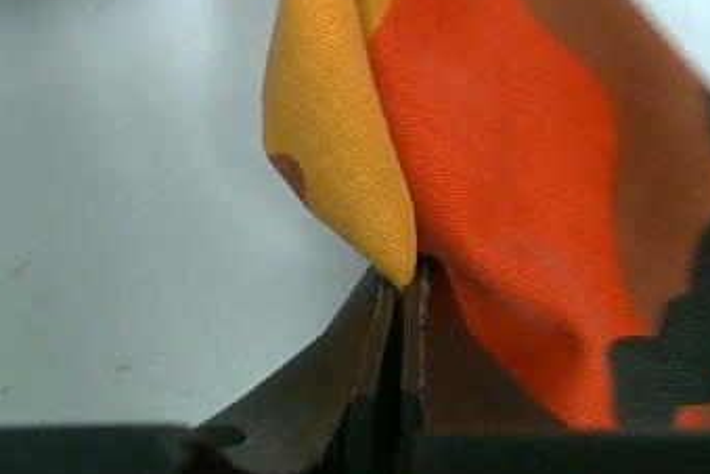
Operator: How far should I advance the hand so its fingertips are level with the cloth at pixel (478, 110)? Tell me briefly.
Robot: Approx. 1.1 inches.
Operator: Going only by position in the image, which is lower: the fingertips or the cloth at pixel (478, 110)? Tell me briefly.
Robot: In the image, the fingertips appear lower than the cloth at pixel (478, 110).
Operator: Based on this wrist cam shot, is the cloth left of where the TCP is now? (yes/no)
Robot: no
